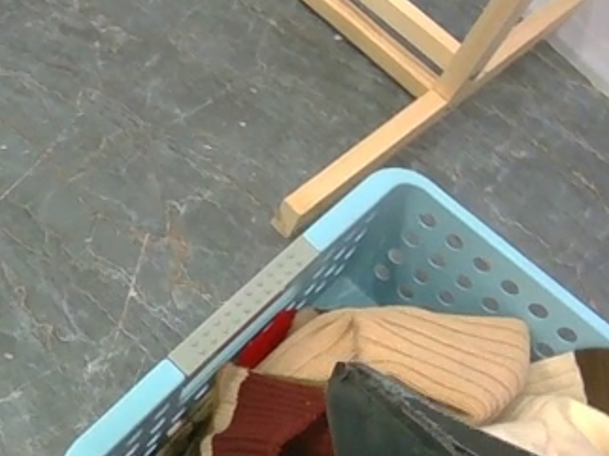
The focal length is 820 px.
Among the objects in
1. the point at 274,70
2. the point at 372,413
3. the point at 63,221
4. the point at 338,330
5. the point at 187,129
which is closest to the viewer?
the point at 372,413

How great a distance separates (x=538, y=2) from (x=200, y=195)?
0.29 meters

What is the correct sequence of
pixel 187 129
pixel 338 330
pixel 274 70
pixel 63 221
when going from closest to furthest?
pixel 338 330, pixel 63 221, pixel 187 129, pixel 274 70

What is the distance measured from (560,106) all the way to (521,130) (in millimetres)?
38

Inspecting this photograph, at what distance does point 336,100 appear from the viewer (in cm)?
49.8

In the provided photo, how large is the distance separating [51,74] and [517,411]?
0.967ft

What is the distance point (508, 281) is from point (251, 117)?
6.91 inches

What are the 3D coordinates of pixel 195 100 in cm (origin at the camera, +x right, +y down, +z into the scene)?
(-6.3, -7.2, 46.8)

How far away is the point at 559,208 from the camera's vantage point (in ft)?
1.66

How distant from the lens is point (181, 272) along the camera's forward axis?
1.344 feet

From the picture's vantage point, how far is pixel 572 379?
1.207 ft

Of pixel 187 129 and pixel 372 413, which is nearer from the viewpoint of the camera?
pixel 372 413

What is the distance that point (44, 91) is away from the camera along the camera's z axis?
1.446ft

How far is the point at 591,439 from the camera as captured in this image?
34.5cm

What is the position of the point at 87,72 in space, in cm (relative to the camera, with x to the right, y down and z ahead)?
(-12.3, -8.9, 45.7)

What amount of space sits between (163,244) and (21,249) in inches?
2.84

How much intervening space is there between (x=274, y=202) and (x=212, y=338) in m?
0.16

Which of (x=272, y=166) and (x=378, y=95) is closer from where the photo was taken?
(x=272, y=166)

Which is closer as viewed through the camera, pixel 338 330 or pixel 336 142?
pixel 338 330

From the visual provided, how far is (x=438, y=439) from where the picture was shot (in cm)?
10.8

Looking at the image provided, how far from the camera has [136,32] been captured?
18.99 inches

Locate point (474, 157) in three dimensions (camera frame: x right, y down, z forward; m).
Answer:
(0.094, -0.040, 0.507)

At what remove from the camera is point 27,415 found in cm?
34.7
